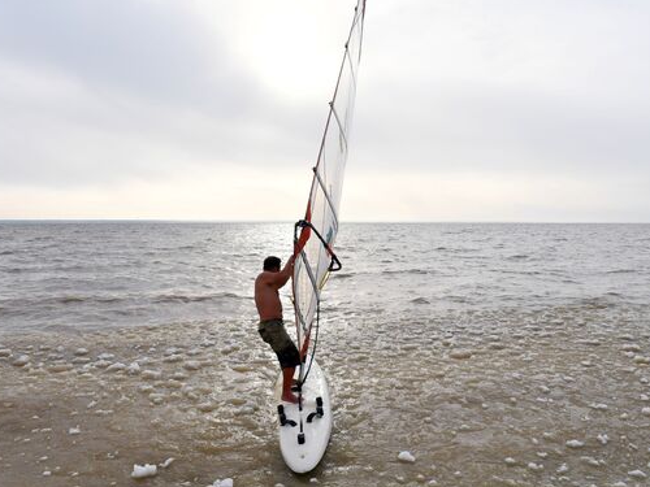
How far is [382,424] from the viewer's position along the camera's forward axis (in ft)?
25.7

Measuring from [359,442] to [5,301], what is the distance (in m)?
17.1

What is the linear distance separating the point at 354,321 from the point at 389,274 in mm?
13069

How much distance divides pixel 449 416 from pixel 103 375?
700 centimetres

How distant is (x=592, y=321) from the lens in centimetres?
1525

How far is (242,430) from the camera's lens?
7.57 meters

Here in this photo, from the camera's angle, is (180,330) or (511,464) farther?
(180,330)

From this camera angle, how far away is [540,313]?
16639 millimetres

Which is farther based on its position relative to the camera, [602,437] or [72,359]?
[72,359]

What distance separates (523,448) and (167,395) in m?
6.10

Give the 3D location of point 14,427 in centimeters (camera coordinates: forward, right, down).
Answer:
(757, -486, 289)

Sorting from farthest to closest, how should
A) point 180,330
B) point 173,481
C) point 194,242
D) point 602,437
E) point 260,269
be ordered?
point 194,242 → point 260,269 → point 180,330 → point 602,437 → point 173,481

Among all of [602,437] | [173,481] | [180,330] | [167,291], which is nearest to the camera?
[173,481]

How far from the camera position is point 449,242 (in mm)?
68596

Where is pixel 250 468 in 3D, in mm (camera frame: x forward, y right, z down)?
(6415, -980, 2943)

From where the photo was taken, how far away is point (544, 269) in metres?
30.1

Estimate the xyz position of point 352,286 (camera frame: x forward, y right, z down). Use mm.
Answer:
(24300, 1367, 2117)

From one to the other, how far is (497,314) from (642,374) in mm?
6572

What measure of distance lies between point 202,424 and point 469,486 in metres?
4.13

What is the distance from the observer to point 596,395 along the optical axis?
891 centimetres

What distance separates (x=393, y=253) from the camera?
4661 centimetres

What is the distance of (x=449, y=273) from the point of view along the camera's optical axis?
2866cm

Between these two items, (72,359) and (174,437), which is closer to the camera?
(174,437)
